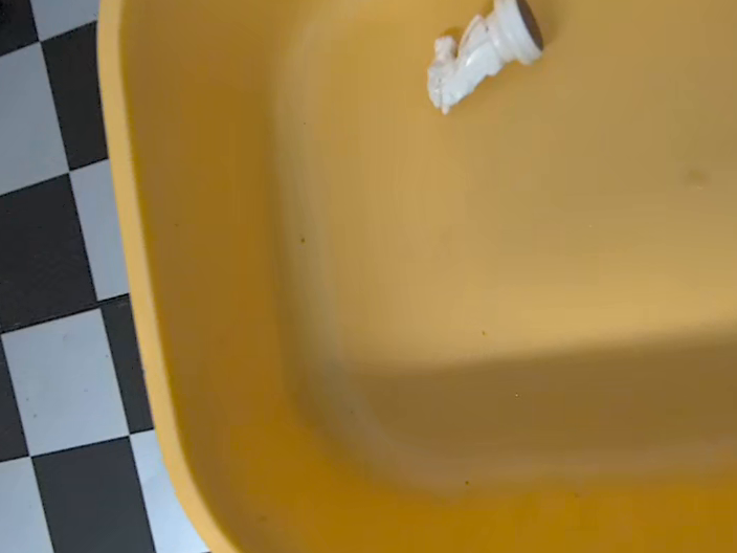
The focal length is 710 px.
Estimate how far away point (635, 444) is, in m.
0.19
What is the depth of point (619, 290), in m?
0.19
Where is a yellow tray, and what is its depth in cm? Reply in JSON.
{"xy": [222, 484], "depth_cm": 15.6}
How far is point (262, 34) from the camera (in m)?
0.19
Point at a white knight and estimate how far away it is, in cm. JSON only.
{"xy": [482, 60], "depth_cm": 18.0}
